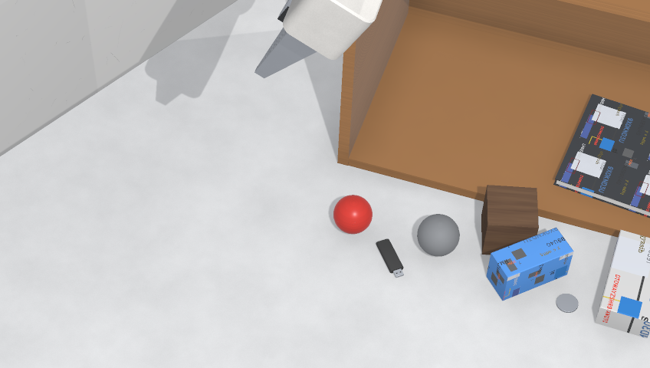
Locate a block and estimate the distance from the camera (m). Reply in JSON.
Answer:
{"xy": [508, 216], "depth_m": 1.280}

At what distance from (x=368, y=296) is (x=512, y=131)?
0.794 ft

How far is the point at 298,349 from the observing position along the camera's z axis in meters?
1.24

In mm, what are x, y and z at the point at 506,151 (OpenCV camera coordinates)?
(178, -32, 1375)

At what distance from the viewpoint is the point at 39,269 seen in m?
1.28

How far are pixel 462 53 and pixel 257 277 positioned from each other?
34.8 centimetres

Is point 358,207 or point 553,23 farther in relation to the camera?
point 553,23

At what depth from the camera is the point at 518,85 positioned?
1431mm

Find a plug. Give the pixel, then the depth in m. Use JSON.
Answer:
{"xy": [390, 257], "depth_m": 1.298}

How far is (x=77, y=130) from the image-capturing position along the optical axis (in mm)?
1391

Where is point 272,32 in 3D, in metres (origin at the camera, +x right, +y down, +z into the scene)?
(-0.056, -0.160, 1.484)

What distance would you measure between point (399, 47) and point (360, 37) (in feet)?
0.69

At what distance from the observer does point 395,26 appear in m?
1.43

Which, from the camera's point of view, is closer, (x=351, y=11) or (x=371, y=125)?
(x=351, y=11)

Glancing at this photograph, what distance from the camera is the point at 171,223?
132.2 centimetres

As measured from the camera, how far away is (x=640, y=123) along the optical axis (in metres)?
1.39

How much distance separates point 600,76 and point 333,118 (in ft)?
0.92

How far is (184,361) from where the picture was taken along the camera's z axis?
1.23m

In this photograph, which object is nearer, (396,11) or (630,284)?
(630,284)
